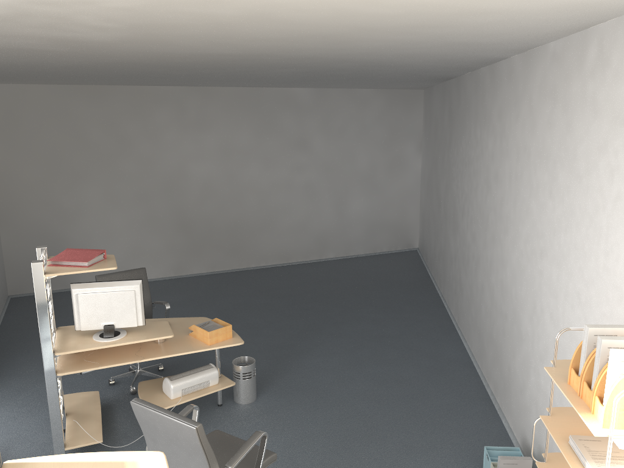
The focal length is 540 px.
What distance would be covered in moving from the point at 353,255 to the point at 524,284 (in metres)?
5.90

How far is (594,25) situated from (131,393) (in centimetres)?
464

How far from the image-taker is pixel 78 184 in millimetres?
7899

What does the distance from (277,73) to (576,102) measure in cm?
352

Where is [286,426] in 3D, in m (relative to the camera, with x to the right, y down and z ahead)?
(-0.22, 1.61, 4.50)

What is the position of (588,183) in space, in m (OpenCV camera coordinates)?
(1.54, -0.28, 3.00)

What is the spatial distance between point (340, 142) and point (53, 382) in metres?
6.55

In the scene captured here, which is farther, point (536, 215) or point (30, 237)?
point (30, 237)

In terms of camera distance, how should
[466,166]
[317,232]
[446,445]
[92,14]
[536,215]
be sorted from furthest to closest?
[317,232] > [466,166] > [446,445] > [536,215] > [92,14]

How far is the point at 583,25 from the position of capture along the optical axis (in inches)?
115

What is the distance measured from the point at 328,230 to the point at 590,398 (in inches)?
298

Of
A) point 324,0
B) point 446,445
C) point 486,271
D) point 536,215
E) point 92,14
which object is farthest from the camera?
point 486,271

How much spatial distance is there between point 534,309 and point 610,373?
1.95 m

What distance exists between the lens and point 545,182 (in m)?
3.66

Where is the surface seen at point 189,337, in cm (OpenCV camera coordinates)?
(-102, 86, 451)

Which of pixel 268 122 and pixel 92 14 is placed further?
pixel 268 122

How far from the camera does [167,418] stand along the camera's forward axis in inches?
108

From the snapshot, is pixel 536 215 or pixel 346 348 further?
pixel 346 348

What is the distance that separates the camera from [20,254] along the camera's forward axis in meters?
7.78

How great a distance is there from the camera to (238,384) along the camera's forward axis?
483cm

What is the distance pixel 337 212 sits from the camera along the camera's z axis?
9638 mm

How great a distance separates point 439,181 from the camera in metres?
8.02

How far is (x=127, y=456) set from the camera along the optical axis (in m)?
1.71
